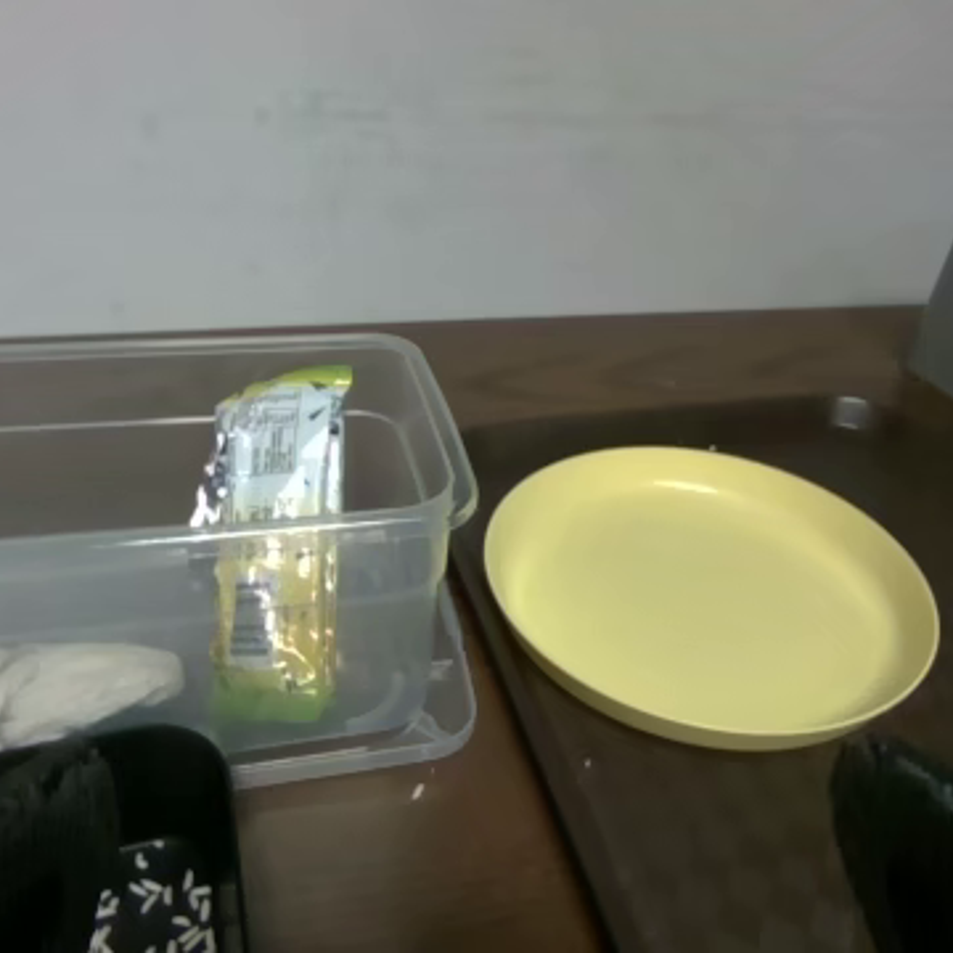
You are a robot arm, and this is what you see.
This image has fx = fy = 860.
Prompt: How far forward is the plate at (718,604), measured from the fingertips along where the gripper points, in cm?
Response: It's 23.4 cm.

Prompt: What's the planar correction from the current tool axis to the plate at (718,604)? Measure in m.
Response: The gripper should go 0.106 m to the right and 0.137 m down.

